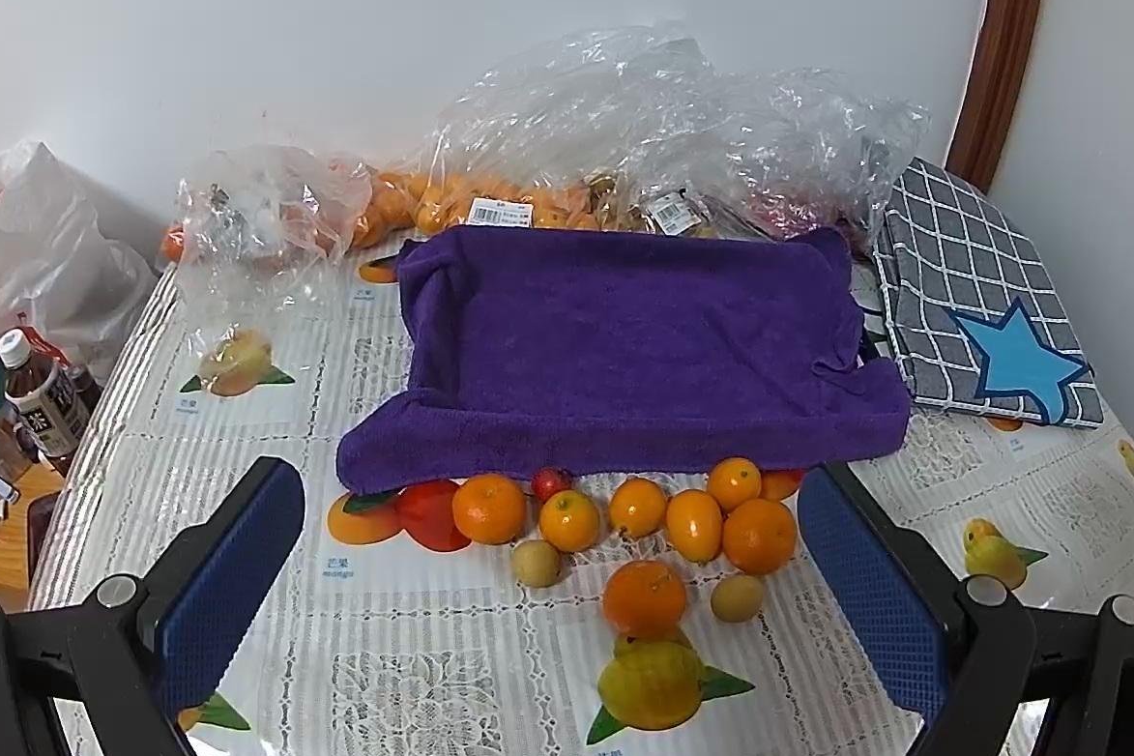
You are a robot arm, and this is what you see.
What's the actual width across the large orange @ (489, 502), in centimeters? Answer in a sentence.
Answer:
The true width of the large orange @ (489, 502) is 3.9 cm.
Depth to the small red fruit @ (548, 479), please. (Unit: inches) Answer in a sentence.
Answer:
Along the camera's viewing axis, the small red fruit @ (548, 479) is 12.6 in out.
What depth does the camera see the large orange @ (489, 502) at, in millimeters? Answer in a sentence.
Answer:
The large orange @ (489, 502) has a depth from the camera of 299 mm.
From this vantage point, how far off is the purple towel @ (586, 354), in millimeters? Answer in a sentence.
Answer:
The estimated depth of the purple towel @ (586, 354) from the camera is 428 mm.
